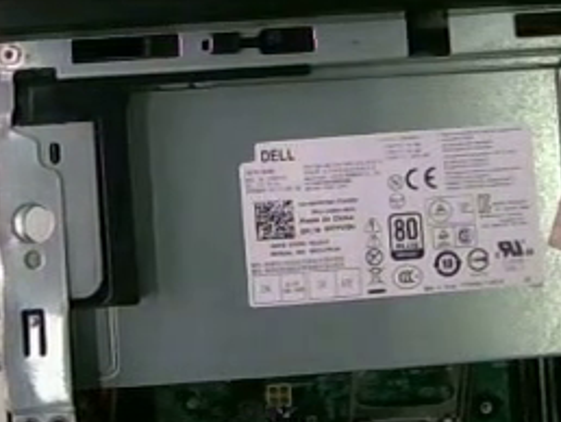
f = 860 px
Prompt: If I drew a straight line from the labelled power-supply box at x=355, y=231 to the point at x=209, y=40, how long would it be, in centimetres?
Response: 6.2cm

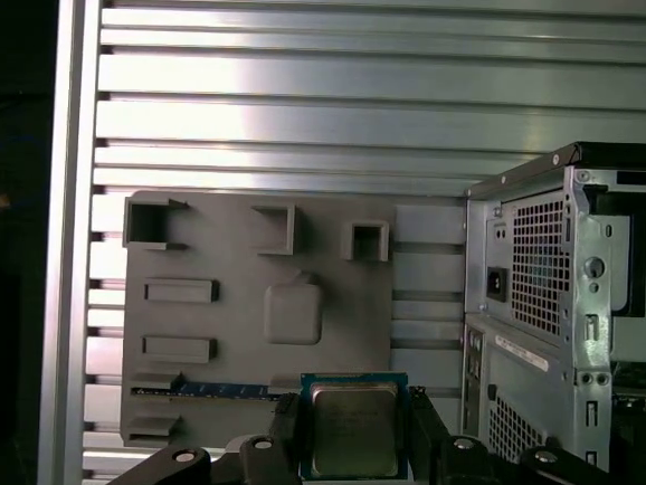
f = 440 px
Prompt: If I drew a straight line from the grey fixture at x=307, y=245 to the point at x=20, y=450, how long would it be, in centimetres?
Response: 132.8cm

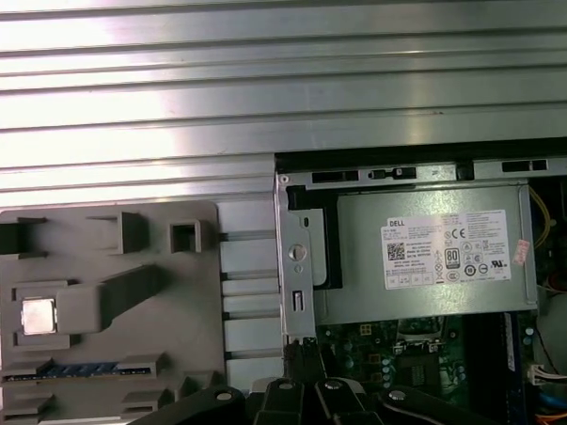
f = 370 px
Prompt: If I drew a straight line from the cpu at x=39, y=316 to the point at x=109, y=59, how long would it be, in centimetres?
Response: 26.5cm

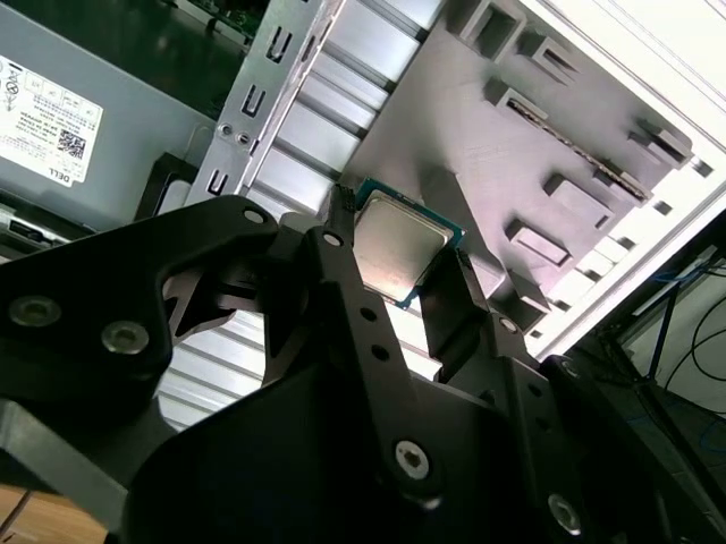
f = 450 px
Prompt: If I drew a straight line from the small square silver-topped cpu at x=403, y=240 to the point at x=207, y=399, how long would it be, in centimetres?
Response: 42.6cm

